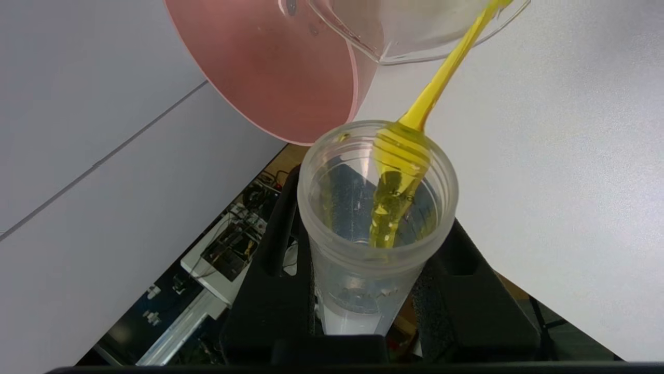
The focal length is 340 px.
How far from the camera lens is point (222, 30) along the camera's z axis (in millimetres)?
244

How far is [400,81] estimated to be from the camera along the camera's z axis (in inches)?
9.96

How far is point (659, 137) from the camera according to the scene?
176 millimetres

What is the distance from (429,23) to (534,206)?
0.535 feet

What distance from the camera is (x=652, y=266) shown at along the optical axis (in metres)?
0.235

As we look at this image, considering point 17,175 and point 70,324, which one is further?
point 70,324

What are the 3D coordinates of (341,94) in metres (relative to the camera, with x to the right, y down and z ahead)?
(0.009, -0.064, 0.238)

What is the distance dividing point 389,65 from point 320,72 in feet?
0.171

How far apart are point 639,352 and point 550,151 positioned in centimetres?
24.3

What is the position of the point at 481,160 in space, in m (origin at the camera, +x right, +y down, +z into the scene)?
(0.119, -0.018, 0.260)

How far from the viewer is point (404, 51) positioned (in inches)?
9.16

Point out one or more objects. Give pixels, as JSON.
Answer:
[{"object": "thin yellow stream", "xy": [441, 78]}]

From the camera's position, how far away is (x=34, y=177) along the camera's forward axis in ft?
0.925

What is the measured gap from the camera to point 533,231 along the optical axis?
0.922 feet

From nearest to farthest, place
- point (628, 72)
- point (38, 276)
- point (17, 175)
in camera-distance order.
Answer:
point (628, 72), point (17, 175), point (38, 276)

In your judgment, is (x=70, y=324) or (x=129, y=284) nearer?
(x=70, y=324)

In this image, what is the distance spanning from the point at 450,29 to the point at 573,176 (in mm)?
128

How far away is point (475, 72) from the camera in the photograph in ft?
0.694
